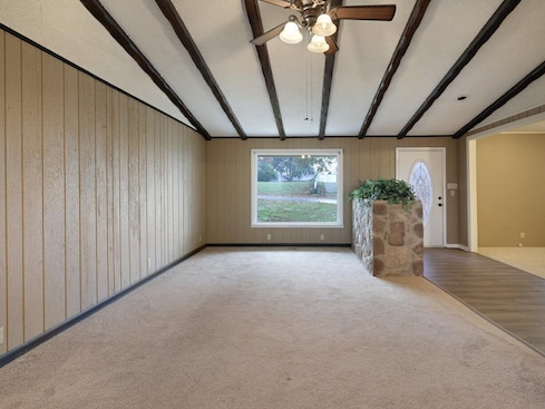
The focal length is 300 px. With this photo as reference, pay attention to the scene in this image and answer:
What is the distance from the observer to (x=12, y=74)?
2.39 m

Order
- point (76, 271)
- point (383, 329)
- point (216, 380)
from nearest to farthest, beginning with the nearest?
point (216, 380) → point (383, 329) → point (76, 271)

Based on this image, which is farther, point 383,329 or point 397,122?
point 397,122

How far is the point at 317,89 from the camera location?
14.7 ft

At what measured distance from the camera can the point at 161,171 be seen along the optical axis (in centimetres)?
481

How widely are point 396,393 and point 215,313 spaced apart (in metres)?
1.85

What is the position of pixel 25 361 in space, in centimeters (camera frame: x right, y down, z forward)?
(-174, 112, 237)

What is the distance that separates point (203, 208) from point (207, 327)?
13.8 feet

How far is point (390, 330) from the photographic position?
2521 millimetres

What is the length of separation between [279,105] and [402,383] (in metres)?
4.28

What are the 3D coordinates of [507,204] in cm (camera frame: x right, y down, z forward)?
(497, 0, 587)

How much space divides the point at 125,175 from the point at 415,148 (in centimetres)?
547

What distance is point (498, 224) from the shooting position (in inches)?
233

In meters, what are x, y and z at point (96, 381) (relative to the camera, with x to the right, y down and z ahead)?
(-1.10, 1.12, 2.05)

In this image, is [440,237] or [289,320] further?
[440,237]

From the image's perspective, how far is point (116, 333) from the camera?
2744 millimetres

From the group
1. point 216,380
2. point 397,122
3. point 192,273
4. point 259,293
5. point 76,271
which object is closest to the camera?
point 216,380

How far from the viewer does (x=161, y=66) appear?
12.5ft

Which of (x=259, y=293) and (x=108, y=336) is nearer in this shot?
(x=108, y=336)

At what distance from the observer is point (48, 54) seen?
2.71m

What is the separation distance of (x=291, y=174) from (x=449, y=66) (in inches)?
148

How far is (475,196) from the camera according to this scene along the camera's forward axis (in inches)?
223

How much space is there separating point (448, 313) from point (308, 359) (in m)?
1.60
